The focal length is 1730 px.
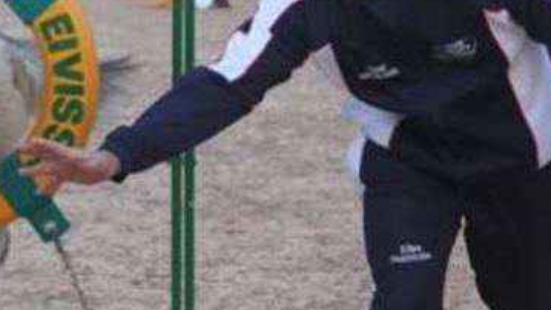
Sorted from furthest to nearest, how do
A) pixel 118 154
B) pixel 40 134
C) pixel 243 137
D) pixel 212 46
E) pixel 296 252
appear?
pixel 212 46
pixel 243 137
pixel 296 252
pixel 40 134
pixel 118 154

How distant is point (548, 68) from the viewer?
13.5ft

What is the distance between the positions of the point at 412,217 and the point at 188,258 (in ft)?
2.63

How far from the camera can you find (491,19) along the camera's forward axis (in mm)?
3941

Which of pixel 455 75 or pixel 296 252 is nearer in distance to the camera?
pixel 455 75

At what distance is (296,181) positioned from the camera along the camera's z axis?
957cm

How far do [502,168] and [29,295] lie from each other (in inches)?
127

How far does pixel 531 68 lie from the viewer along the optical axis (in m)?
4.07

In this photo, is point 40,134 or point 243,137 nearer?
point 40,134

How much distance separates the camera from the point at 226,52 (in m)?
4.16

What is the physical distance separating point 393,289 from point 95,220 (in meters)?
4.45

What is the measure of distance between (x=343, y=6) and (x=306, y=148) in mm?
6689

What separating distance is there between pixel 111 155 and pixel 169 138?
6.5 inches

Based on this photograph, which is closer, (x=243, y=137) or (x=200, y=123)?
(x=200, y=123)

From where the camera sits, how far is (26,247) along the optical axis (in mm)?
7765

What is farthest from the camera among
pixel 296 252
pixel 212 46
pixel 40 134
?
pixel 212 46

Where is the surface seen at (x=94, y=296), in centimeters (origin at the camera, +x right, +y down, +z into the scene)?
(-73, 57, 693)

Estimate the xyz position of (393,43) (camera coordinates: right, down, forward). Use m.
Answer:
(0.27, -0.25, 4.00)

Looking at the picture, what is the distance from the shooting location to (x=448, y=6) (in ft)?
12.9

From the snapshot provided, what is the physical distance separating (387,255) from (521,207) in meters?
0.37

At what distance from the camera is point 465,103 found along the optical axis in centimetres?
405

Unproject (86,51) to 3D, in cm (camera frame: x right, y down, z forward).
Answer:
(-50, -28, 460)

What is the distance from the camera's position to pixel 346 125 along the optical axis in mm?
11593
